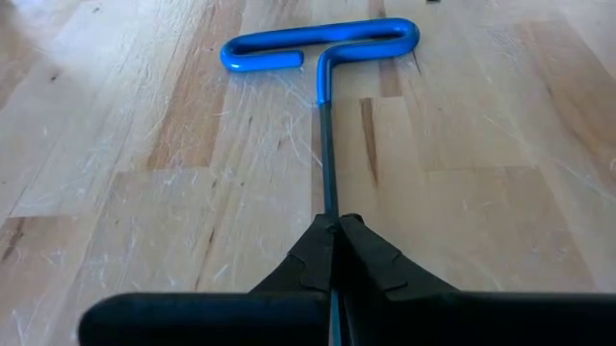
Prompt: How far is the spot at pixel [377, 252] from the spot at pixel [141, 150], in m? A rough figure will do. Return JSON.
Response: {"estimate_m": 0.12}

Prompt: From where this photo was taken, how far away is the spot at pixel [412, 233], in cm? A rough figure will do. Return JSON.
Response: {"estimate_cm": 11}

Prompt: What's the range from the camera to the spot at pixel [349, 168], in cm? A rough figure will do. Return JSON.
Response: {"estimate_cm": 12}

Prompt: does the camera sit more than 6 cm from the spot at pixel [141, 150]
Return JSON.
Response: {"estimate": true}

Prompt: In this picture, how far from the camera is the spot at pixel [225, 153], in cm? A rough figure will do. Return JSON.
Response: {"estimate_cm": 13}

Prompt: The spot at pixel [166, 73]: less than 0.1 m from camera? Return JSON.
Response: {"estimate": false}

